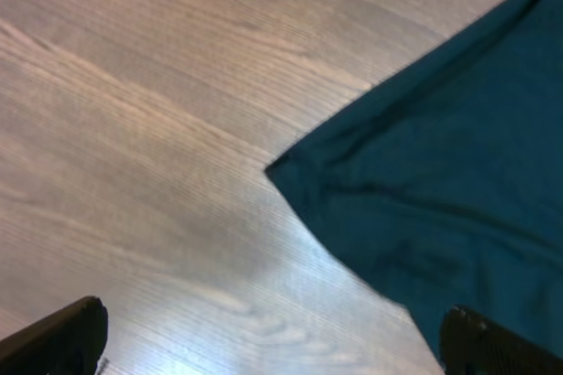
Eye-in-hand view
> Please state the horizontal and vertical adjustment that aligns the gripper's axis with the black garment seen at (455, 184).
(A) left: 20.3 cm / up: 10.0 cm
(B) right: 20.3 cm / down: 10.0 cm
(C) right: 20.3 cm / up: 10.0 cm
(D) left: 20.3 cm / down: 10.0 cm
(B) right: 20.3 cm / down: 10.0 cm
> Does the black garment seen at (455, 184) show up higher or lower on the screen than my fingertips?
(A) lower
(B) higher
(B) higher
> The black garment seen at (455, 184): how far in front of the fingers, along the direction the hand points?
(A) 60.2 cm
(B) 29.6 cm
(B) 29.6 cm
